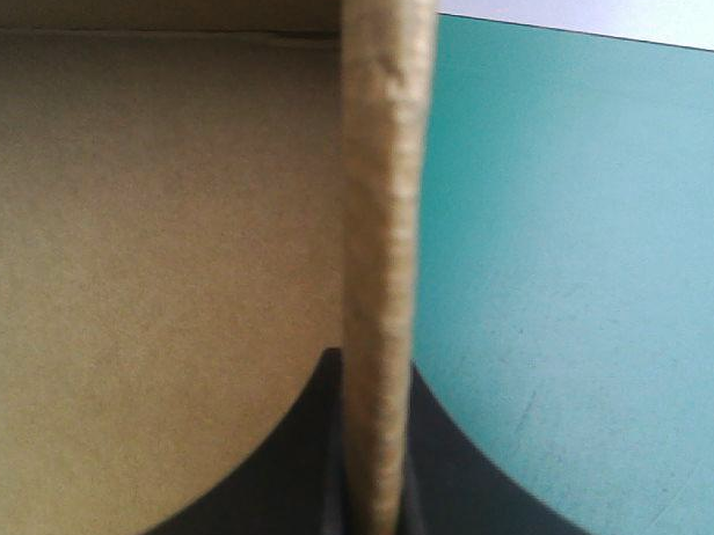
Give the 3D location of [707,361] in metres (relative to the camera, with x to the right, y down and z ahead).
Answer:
(0.203, 0.055, 0.338)

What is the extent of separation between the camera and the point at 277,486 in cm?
7.2

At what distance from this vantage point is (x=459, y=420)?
35.9cm

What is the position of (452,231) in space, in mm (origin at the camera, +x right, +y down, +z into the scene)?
(69, -26, 410)

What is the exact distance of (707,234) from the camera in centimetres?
36.6

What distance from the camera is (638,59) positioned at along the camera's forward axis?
0.428 meters

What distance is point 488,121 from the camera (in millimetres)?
440

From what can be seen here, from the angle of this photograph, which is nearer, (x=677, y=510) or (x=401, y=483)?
(x=401, y=483)

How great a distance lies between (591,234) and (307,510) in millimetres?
361

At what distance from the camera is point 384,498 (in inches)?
3.03

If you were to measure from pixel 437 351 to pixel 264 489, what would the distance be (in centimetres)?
31.5

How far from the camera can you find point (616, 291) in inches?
14.41

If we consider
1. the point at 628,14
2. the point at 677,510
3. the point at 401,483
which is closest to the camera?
the point at 401,483

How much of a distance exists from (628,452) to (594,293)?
9.5 cm

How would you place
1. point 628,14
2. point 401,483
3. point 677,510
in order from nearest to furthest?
point 401,483
point 677,510
point 628,14

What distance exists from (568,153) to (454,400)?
0.196m

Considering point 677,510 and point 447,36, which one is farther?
point 447,36

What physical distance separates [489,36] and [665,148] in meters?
0.170

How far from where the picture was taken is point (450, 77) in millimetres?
466

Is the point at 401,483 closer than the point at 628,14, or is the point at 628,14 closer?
the point at 401,483

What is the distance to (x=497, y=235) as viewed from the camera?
40.1 cm

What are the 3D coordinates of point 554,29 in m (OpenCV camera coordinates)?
(0.161, -0.194, 0.461)

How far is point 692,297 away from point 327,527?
0.358 meters
